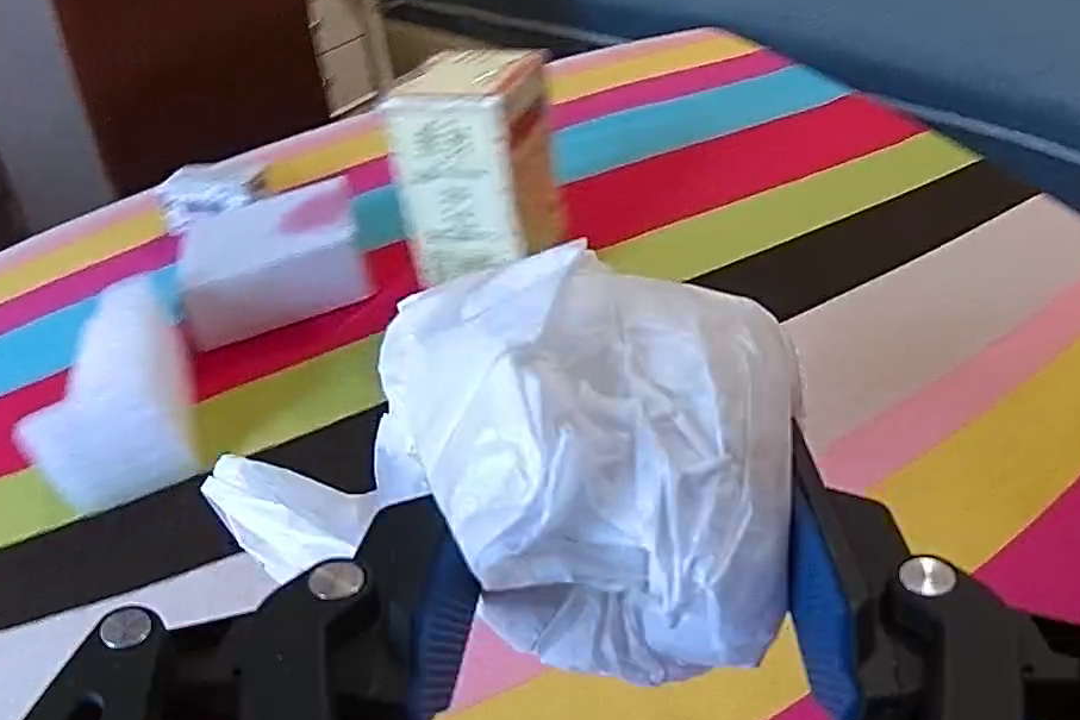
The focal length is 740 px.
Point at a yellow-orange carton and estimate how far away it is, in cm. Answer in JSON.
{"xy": [476, 162], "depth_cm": 26.7}
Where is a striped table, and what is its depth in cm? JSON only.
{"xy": [992, 429], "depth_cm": 23.7}
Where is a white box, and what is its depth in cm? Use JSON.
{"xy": [274, 263], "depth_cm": 29.0}
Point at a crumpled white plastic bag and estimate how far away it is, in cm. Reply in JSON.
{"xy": [601, 465], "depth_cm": 8.8}
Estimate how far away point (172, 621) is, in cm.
18.3
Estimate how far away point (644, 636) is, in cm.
9.1
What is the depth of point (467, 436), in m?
0.091
